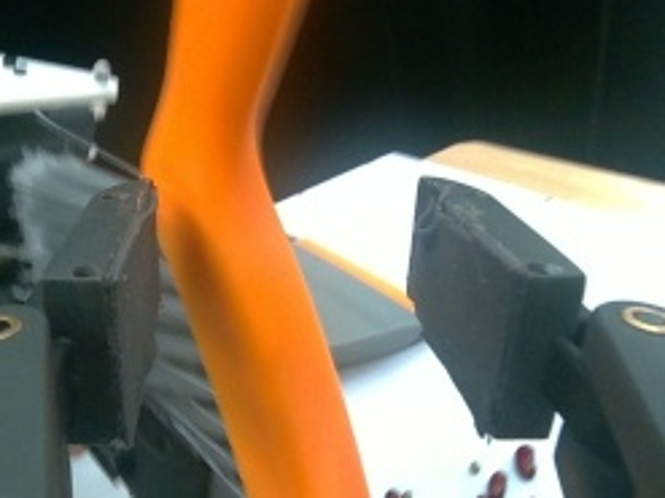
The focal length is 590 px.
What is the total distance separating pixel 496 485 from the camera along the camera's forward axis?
0.283m

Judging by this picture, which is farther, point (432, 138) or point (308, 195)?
point (432, 138)

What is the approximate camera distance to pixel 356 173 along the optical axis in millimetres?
625

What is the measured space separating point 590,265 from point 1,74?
0.383m

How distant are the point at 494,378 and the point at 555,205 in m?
0.455

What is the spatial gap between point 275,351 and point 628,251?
15.67 inches

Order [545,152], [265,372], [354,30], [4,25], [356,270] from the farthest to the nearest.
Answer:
[545,152]
[354,30]
[4,25]
[356,270]
[265,372]

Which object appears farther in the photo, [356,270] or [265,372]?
[356,270]

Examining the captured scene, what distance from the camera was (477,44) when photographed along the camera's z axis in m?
1.458

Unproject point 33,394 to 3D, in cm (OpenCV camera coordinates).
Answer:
(-3.0, 1.5, 5.6)

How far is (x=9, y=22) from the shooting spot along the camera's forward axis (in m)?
0.978

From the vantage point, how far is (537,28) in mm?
1380

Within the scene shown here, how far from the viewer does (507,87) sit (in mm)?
1466

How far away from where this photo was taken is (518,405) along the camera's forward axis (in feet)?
0.271

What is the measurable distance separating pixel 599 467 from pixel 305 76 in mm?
1346

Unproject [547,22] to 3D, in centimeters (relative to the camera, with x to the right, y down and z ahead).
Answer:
(46.9, -50.2, 136.1)

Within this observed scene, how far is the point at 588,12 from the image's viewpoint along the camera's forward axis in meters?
1.309
